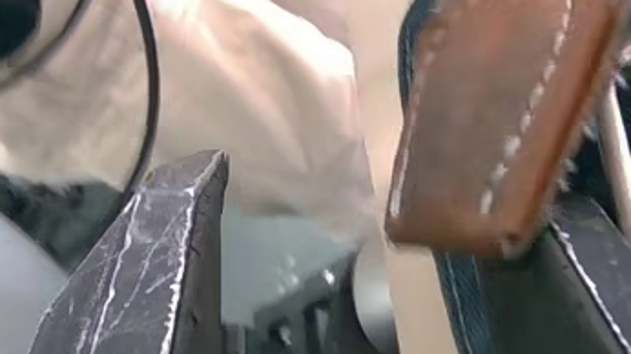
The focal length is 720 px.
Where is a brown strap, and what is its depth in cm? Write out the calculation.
Pixel: (515, 55)
Endpoints: (418, 73), (581, 127)
Span in pixels = sqrt((581 - 418)**2 + (127 - 73)**2) = 172 px
Real span ~ 1.9 cm
Distance from the camera = focal length * real span / span in pixels = 720 * 1.9 / 172 = 8.0 cm
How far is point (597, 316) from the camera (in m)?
0.064
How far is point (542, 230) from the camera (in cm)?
7.4
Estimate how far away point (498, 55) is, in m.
0.076
